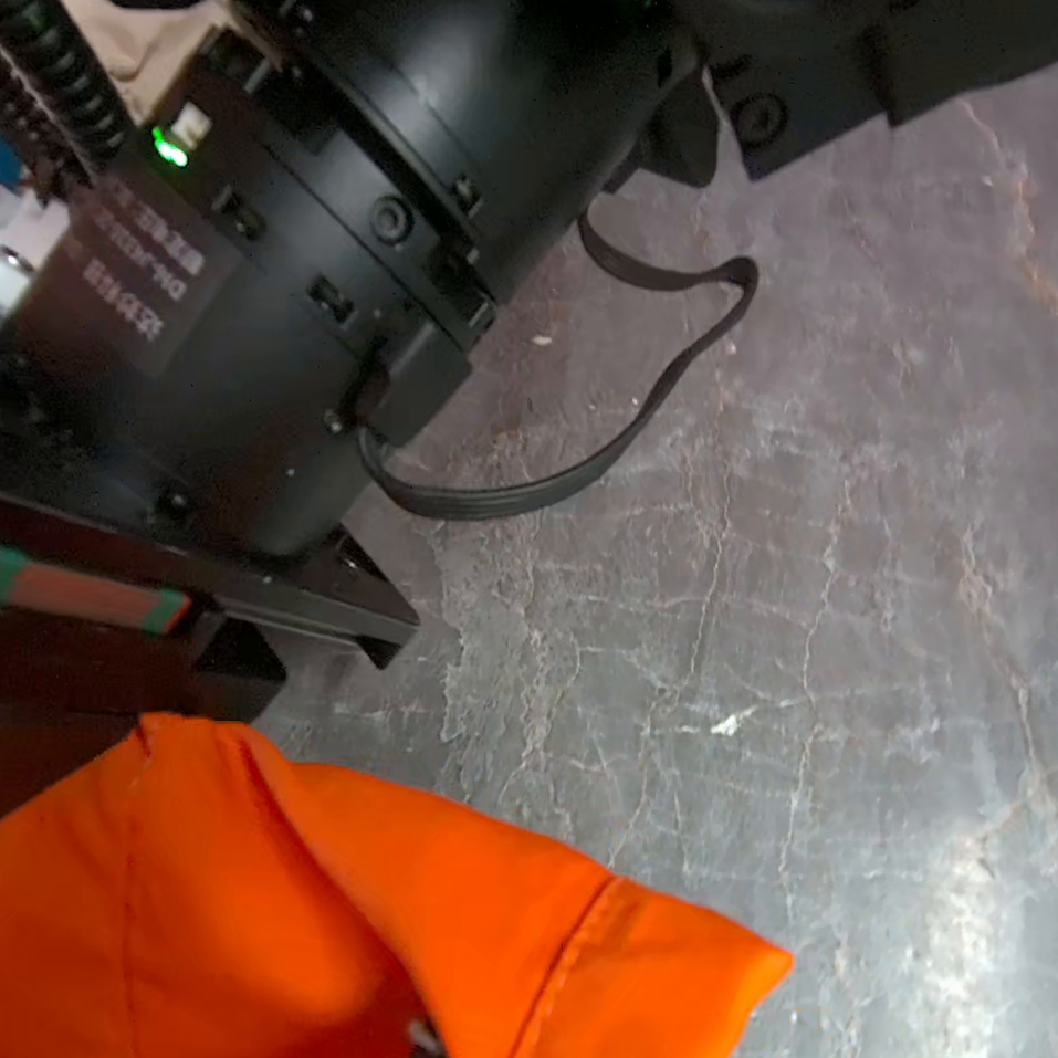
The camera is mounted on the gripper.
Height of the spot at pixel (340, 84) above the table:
131 mm
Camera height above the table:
186 mm
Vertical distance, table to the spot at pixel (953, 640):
0 mm
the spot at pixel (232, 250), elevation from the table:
119 mm
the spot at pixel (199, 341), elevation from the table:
112 mm
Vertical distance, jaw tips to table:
79 mm
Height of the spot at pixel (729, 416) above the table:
0 mm
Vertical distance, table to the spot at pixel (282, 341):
110 mm
